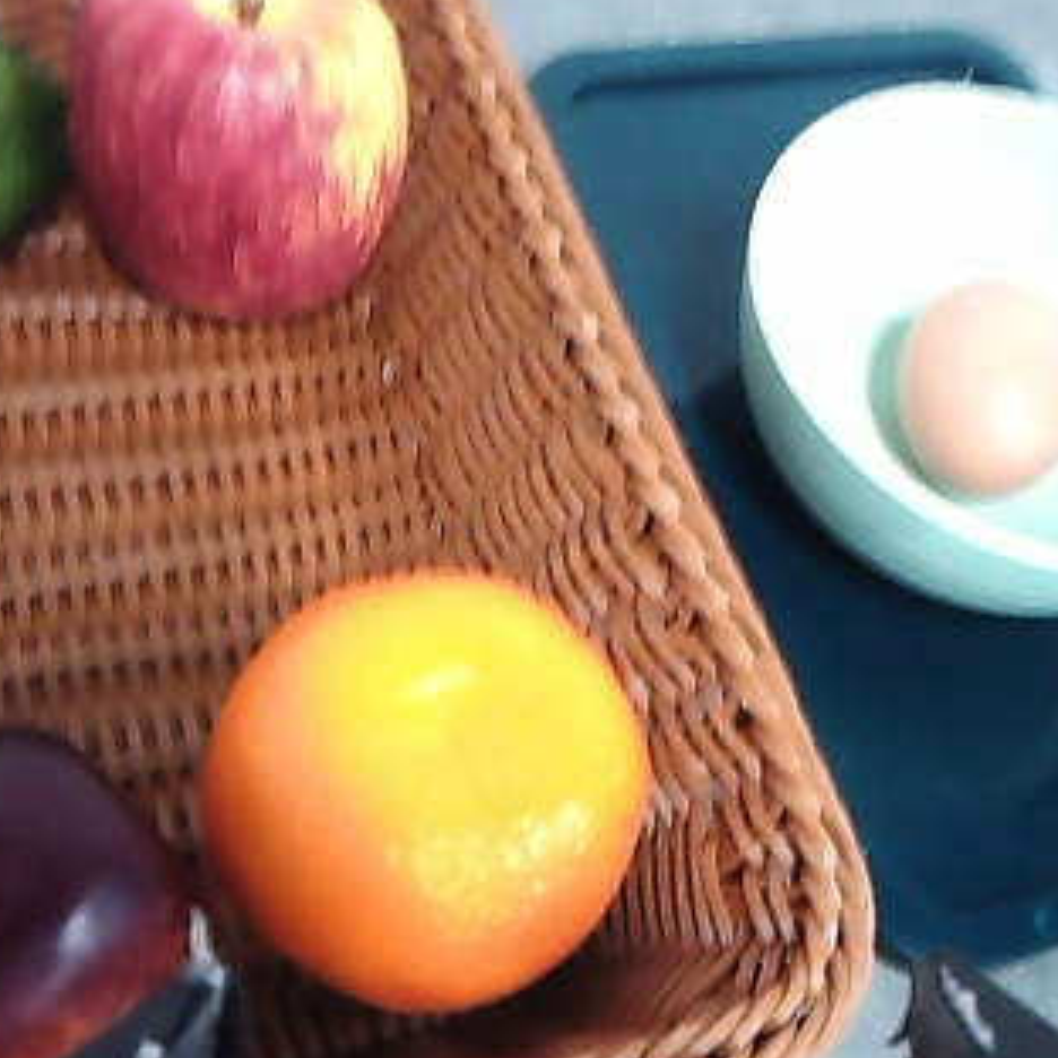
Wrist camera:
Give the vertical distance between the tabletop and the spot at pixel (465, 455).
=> 24 mm
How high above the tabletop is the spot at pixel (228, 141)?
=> 72 mm
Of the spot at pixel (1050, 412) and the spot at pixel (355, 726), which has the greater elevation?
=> the spot at pixel (355, 726)
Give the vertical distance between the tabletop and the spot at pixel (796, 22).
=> 0 mm
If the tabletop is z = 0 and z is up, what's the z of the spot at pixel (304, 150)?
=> 70 mm
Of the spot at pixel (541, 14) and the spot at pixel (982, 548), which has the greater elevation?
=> the spot at pixel (982, 548)
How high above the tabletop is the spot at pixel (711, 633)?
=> 62 mm
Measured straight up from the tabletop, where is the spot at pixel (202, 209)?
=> 58 mm
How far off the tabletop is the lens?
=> 298 mm
